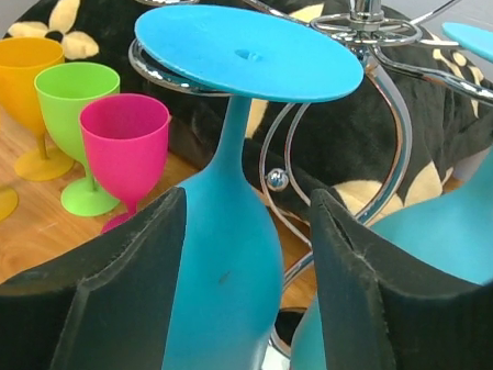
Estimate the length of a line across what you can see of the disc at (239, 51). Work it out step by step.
Actual size ≈ 7.4 cm
Endpoints: (136, 28), (362, 79)
Size in the image = sqrt((362 - 136)^2 + (79 - 28)^2) = 232 px
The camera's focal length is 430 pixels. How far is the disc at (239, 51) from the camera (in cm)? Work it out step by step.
Distance from the camera = focal length * actual size / size in the image = 430 * 7.4 / 232 = 13.7 cm
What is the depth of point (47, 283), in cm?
7.0
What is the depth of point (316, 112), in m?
0.418
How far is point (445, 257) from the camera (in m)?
0.153
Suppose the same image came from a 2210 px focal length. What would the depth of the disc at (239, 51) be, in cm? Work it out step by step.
Distance from the camera = focal length * actual size / size in the image = 2210 * 7.4 / 232 = 70.5 cm
